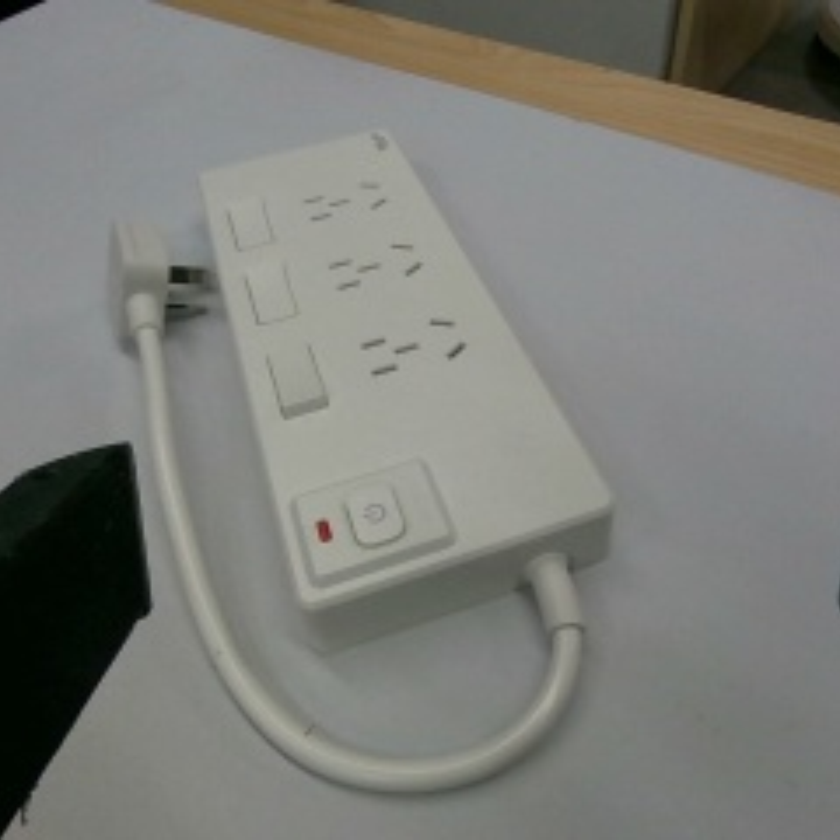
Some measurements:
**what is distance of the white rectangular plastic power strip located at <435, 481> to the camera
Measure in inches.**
8.1in

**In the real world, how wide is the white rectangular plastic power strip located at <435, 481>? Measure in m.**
0.083m

